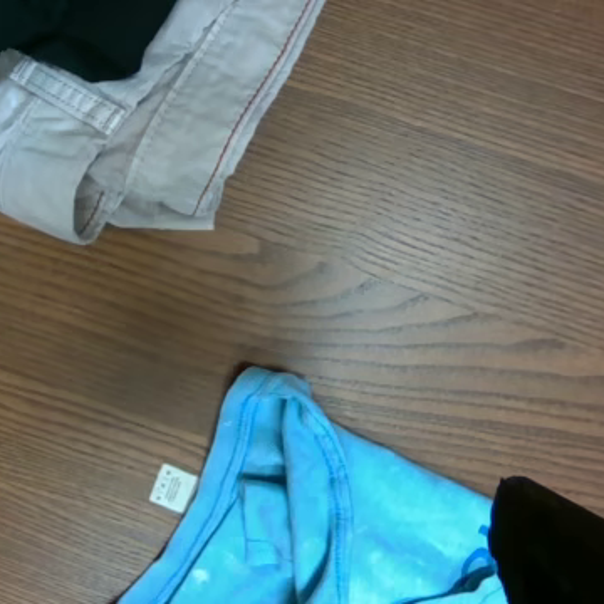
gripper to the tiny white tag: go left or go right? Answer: Left.
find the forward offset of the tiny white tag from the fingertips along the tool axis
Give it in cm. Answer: 18.0 cm.
